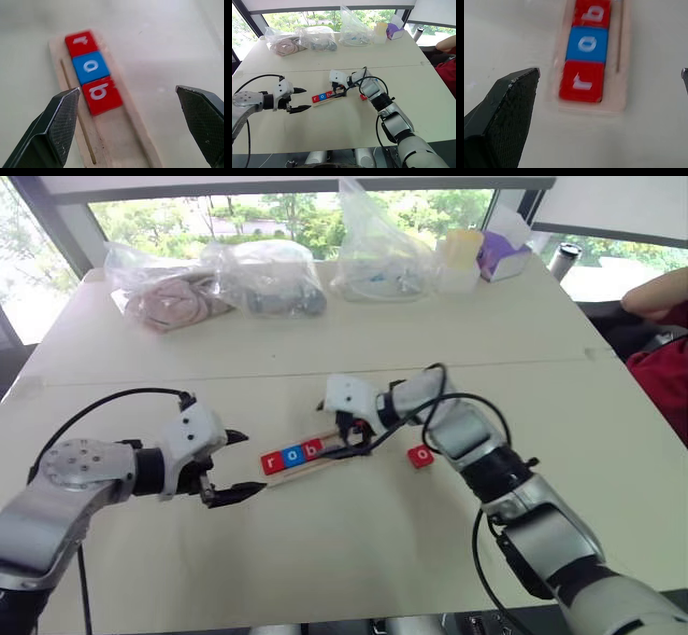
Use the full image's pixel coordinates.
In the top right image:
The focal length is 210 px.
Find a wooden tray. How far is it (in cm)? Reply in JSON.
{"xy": [619, 91], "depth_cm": 15.5}
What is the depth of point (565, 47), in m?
0.174
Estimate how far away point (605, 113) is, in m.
0.152
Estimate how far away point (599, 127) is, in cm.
14.9
